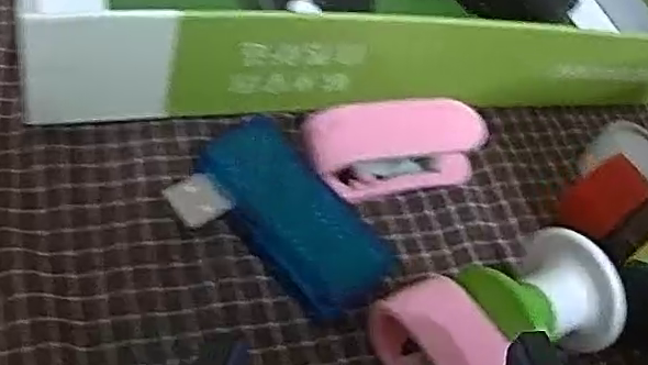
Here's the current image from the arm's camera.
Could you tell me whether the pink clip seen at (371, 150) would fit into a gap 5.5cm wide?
Yes
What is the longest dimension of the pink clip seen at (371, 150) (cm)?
About 4.8cm
